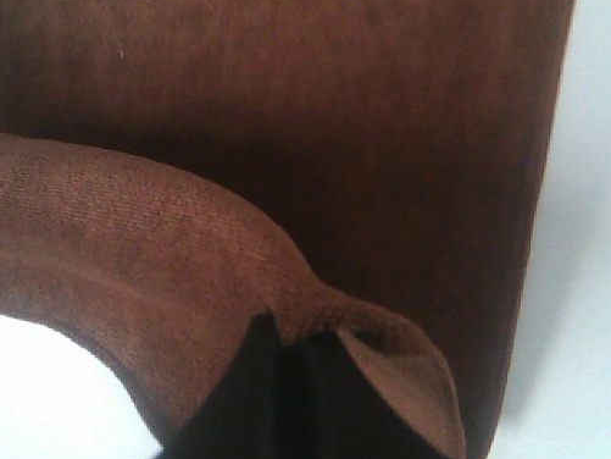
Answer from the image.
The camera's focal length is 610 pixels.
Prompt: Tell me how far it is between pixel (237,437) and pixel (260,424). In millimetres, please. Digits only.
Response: 4

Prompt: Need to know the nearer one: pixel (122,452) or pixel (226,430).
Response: pixel (226,430)

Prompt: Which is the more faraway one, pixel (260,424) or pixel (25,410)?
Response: pixel (25,410)

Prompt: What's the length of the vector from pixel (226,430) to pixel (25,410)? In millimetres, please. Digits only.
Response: 309

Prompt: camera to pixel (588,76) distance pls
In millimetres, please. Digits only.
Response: 206

